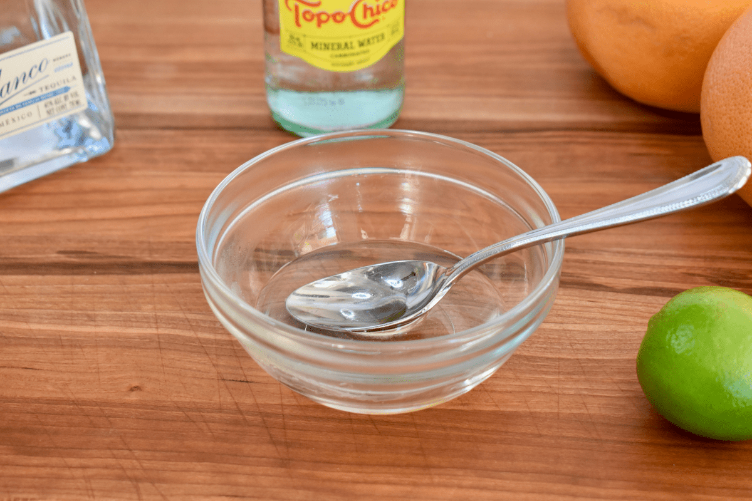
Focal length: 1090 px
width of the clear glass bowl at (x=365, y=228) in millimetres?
135 millimetres.

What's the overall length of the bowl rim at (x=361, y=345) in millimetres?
115 millimetres.

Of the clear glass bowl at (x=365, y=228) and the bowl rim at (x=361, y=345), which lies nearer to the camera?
The bowl rim.

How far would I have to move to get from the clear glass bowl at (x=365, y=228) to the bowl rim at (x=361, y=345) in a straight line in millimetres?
121 millimetres.

